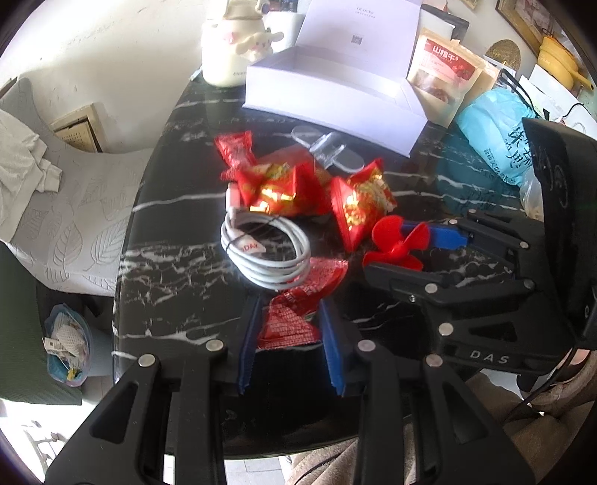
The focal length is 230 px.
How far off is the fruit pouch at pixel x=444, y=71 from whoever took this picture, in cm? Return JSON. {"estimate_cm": 24.8}
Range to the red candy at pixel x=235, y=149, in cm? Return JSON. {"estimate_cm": 18.8}
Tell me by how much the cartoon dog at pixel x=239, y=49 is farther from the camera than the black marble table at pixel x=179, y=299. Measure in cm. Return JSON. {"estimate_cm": 8.1}
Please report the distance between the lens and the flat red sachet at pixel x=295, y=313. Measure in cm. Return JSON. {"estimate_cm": 11.8}
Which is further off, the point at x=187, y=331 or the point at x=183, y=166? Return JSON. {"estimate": "point at x=183, y=166"}
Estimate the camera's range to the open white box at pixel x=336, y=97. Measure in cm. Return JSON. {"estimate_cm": 21.1}
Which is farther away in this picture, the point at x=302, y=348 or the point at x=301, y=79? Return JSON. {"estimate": "point at x=301, y=79"}
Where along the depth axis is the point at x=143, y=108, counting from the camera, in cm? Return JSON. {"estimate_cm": 52.0}
